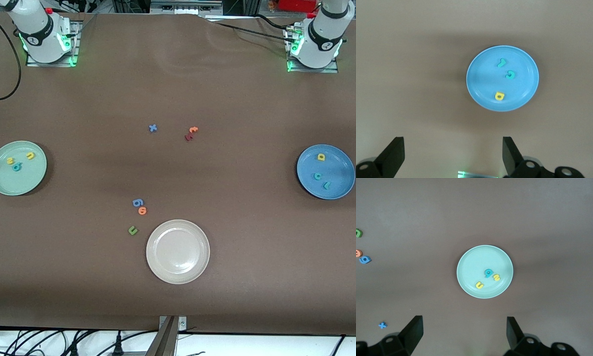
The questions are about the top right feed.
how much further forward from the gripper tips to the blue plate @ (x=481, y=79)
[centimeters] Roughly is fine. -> 32 cm
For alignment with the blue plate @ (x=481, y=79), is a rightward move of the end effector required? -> yes
